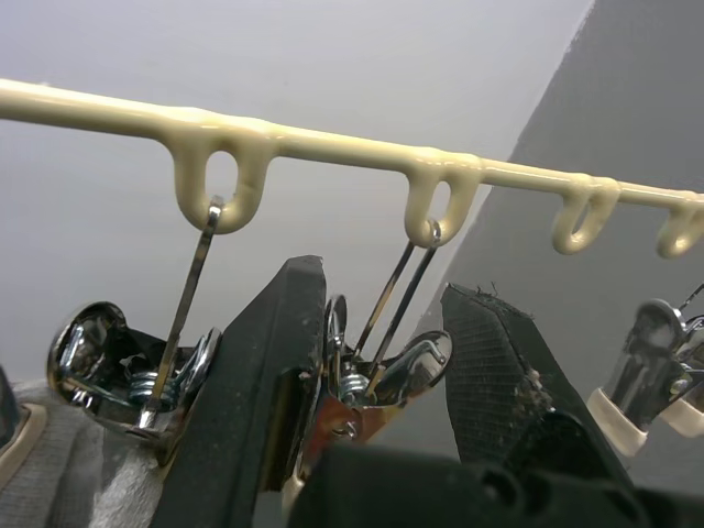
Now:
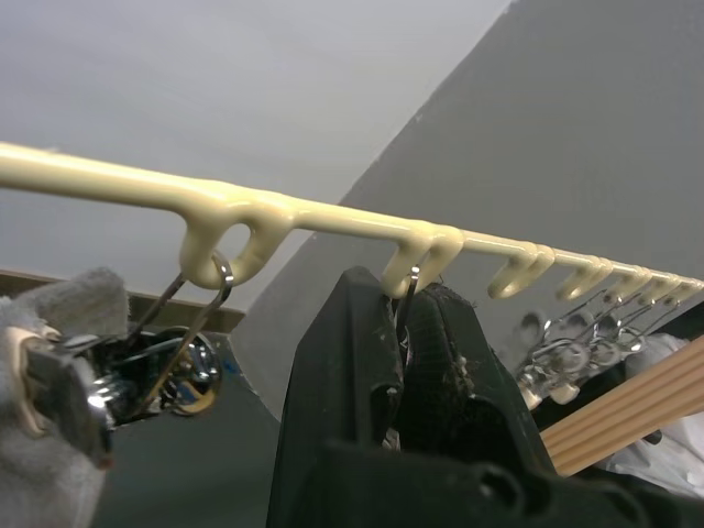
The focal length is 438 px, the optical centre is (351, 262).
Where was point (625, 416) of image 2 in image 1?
out of view
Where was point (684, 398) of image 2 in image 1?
out of view
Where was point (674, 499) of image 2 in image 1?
on the gripper
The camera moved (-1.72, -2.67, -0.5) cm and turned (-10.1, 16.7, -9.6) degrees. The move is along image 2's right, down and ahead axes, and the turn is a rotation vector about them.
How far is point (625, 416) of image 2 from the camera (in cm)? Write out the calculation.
Match in image 1: out of view, so can't triangulate
Estimated depth ~ 42.9 cm
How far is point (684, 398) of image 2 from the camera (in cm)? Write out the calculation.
Match in image 1: out of view, so can't triangulate
Estimated depth ~ 38.8 cm
